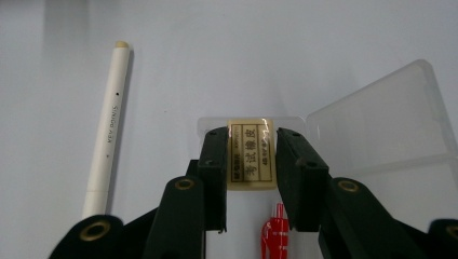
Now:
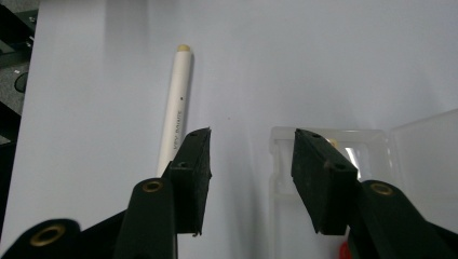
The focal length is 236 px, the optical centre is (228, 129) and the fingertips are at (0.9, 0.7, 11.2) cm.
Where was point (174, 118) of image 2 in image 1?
[109, 113]
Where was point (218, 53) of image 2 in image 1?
[158, 48]
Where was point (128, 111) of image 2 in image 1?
[66, 109]
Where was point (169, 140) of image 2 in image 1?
[104, 135]
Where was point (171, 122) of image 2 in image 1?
[106, 117]
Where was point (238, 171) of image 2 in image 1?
[172, 162]
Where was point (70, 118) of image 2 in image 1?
[7, 118]
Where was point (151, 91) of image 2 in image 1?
[90, 88]
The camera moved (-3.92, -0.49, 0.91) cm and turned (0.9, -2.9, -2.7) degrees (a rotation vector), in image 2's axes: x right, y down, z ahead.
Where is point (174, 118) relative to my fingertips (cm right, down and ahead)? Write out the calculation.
Match in image 1: (109, 113)
Lens distortion: small
With the camera's turn undone = (109, 113) rotated by (-0.9, 2.9, 2.7) degrees = (125, 112)
Disparity in x = 125 - 174 = -49 px
Pixels from centre = 125 - 228 = -103 px
Depth = (focal length * move right - pixels from centre * move ahead) / disparity = (236 * (-3.92) - (-103) * 0.91) / (-49) = (-925.12 - (-93.73)) / (-49) = -831.39 / (-49) = 17.0 cm
Right of the camera = (x - centre x) * depth / focal length = (174 - 228) * 17.0 / 236 = -3.9 cm
Down from the camera = (y - centre y) * depth / focal length = (118 - 129) * 17.0 / 236 = -0.8 cm
From the fingertips = (right, down, depth) - fingertips = (-3.9, -0.8, 17.0) - (0.9, 0.7, 11.2) = (-4.8, -1.5, 5.8) cm
Between the fingers? no
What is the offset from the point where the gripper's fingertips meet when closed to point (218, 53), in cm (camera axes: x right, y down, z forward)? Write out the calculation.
Match in image 1: (158, 48)
Lens distortion: small
With the camera's turn undone = (158, 48) rotated by (-0.9, 2.9, 2.7) degrees = (175, 50)
Disparity in x = 175 - 218 = -43 px
Pixels from centre = 175 - 228 = -53 px
Depth = (focal length * move right - pixels from centre * move ahead) / disparity = (236 * (-3.92) - (-53) * 0.91) / (-43) = (-925.12 - (-48.23)) / (-43) = -876.89 / (-43) = 20.4 cm
Right of the camera = (x - centre x) * depth / focal length = (218 - 228) * 20.4 / 236 = -0.9 cm
Down from the camera = (y - centre y) * depth / focal length = (53 - 129) * 20.4 / 236 = -6.6 cm
From the fingertips = (right, down, depth) - fingertips = (-0.9, -6.6, 20.4) - (0.9, 0.7, 11.2) = (-1.8, -7.3, 9.2) cm
Between the fingers? no
